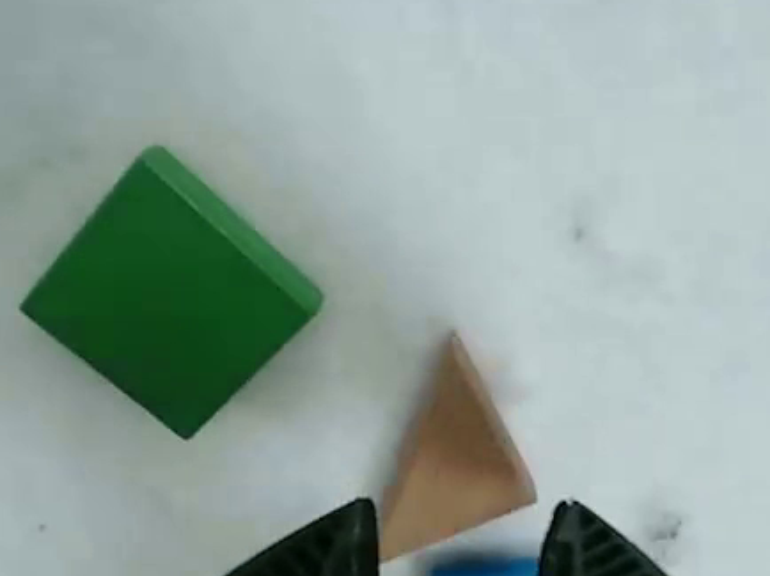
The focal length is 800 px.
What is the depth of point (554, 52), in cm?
11.6
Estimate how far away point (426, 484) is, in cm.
14.8
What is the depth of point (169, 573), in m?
0.17
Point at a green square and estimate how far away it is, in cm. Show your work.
Position in the image: (171, 295)
Endpoints: (86, 223), (254, 371)
Apparent size = sqrt((254 - 86)^2 + (371 - 223)^2) = 224 px
Physical size: about 3.4 cm
Depth = focal length * physical size / apparent size = 800 * 3.4 / 224 = 12.1 cm
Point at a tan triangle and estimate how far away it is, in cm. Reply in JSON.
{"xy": [462, 475], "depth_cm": 14.6}
